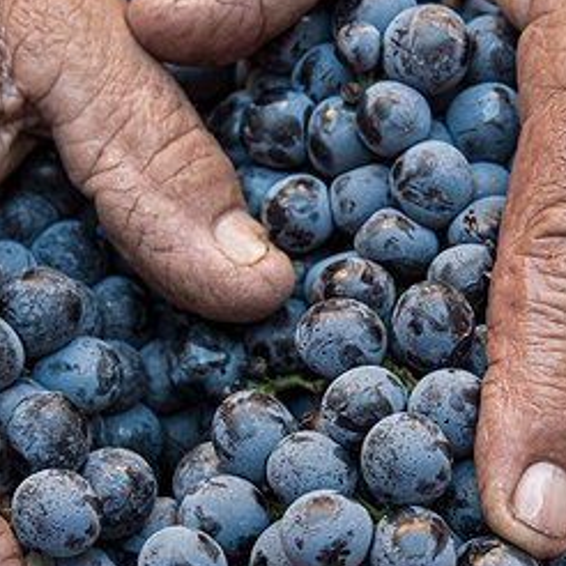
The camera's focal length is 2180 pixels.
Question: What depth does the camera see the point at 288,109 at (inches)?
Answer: 15.3 in

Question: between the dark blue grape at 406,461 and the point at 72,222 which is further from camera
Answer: the point at 72,222

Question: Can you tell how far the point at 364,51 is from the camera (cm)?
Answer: 38.3 cm

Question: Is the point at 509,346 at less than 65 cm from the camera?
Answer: yes

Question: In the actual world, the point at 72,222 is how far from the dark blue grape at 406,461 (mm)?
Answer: 91 mm

